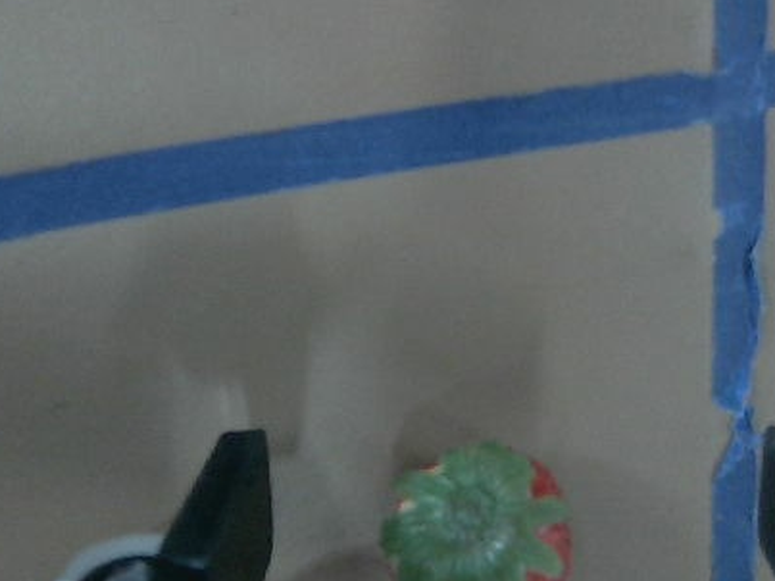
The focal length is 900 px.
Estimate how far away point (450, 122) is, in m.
0.14
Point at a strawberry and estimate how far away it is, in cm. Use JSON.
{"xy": [475, 539], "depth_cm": 14.1}
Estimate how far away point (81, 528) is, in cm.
15.3
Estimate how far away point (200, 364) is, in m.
0.15
